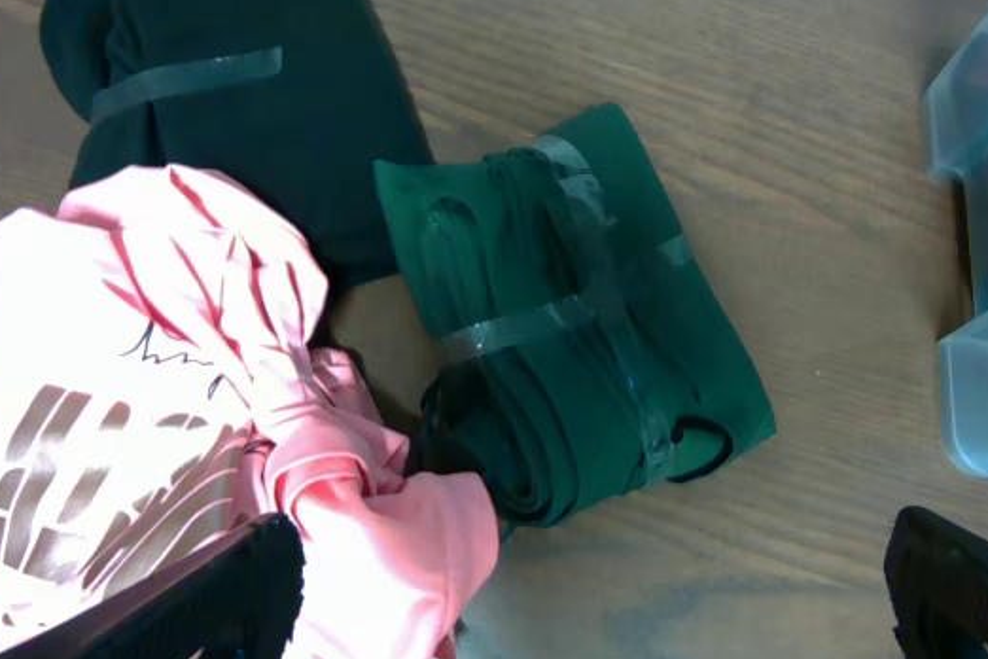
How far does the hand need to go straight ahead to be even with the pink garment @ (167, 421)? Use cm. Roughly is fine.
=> 11cm
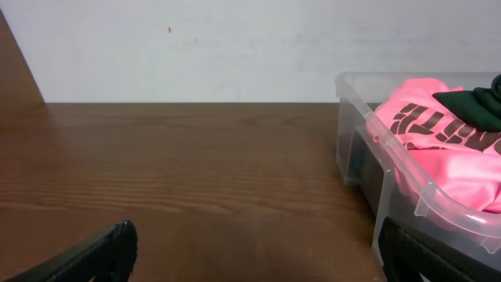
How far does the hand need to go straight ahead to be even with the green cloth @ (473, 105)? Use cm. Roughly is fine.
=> 17cm
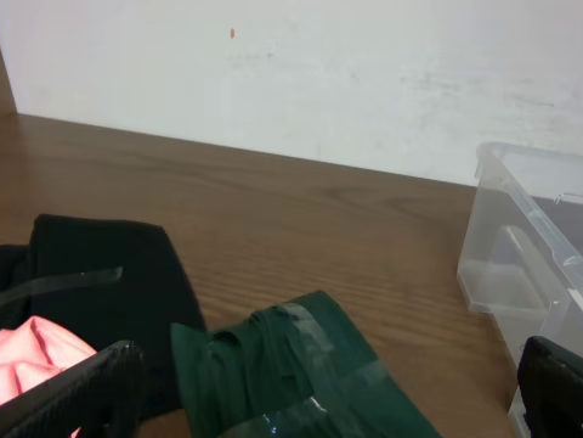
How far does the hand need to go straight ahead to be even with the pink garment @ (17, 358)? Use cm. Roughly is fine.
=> 8cm
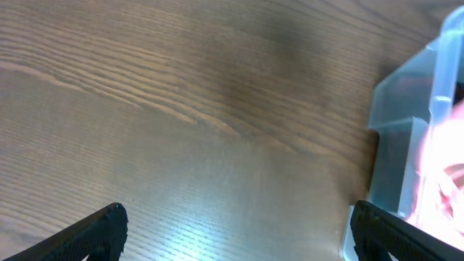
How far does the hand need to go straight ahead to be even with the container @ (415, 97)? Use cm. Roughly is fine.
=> 14cm
